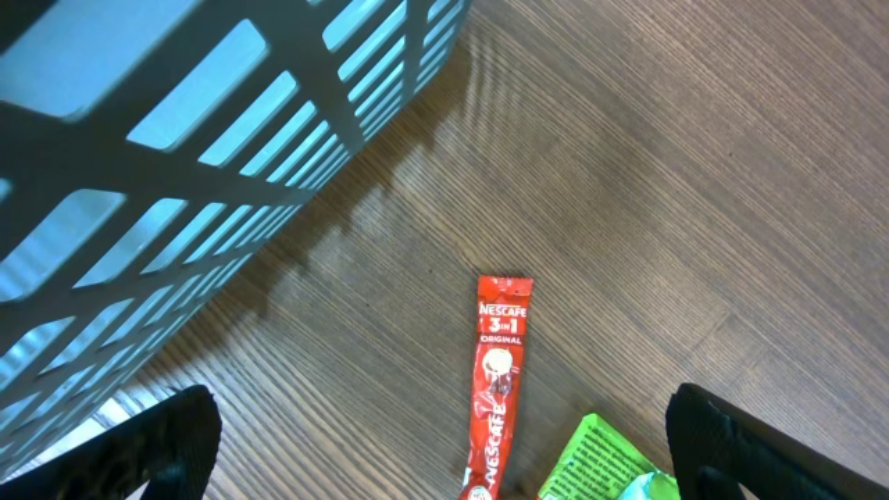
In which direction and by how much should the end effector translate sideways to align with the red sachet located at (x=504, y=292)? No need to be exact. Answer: right: 37 millimeters
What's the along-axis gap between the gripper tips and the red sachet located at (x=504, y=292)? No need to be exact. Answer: 174 millimeters
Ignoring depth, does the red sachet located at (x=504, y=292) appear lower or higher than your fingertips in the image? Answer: higher
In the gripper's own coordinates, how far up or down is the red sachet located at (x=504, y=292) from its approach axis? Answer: down: 77 millimeters
